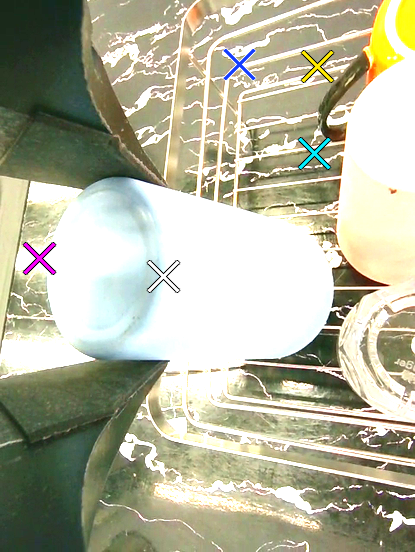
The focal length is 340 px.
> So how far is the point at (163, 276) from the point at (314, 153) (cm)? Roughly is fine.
26
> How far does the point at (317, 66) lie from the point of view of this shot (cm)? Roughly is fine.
32
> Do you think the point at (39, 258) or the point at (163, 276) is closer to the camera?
point at (163, 276)
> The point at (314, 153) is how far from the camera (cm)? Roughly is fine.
31
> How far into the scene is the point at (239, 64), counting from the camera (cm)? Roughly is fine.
36
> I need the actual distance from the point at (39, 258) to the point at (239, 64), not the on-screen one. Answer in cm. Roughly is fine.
32
